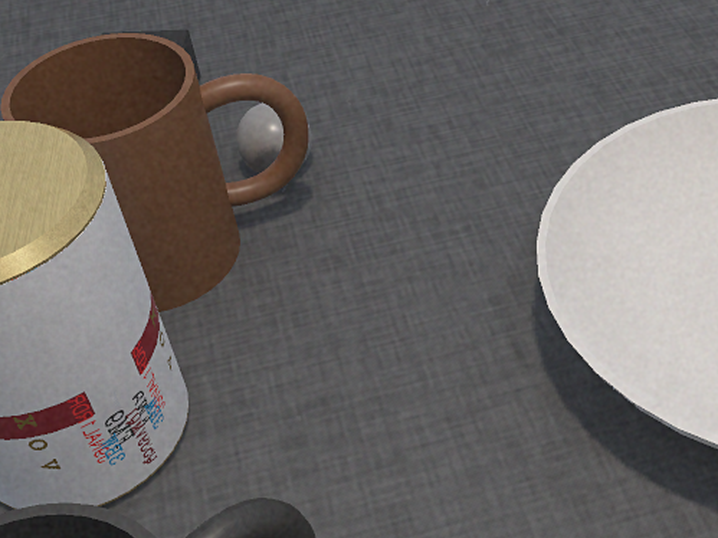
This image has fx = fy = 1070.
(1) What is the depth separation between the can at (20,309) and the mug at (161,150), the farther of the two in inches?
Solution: 3.3 inches
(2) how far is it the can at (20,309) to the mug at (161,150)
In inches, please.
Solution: 4.0 inches
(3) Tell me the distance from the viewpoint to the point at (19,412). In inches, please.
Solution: 12.5 inches
